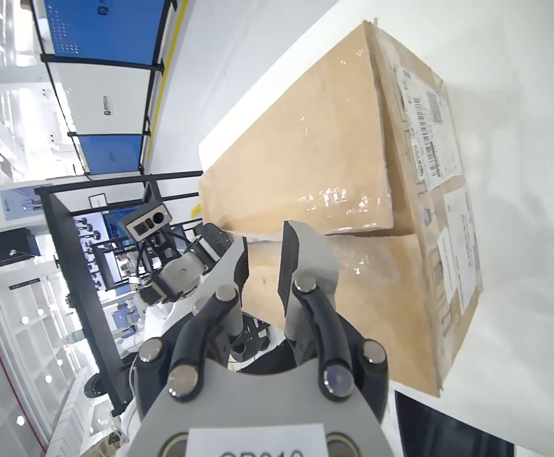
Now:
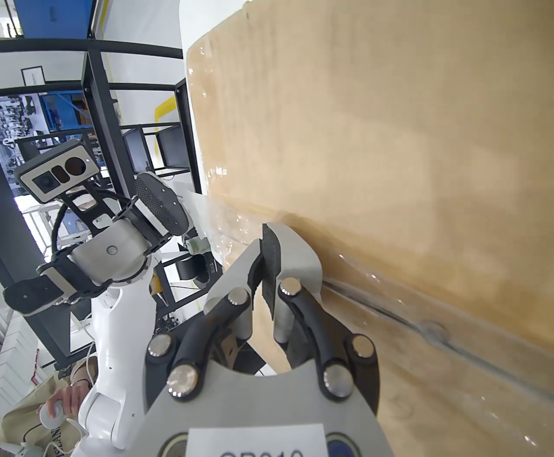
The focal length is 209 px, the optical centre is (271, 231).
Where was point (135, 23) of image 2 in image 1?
[173, 155]
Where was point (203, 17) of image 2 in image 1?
[211, 153]
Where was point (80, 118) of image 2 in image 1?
hidden
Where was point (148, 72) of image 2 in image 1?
[184, 185]
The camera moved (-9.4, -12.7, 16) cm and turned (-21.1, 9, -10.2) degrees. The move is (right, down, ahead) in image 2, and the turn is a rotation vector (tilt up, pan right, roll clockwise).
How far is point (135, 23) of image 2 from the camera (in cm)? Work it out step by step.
Same point in image 1: (173, 155)
Lens distortion: too large to triangulate
Depth ≈ 152.4 cm
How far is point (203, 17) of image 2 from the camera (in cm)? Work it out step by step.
Same point in image 1: (211, 153)
Lens distortion: too large to triangulate
Depth ≈ 30.8 cm
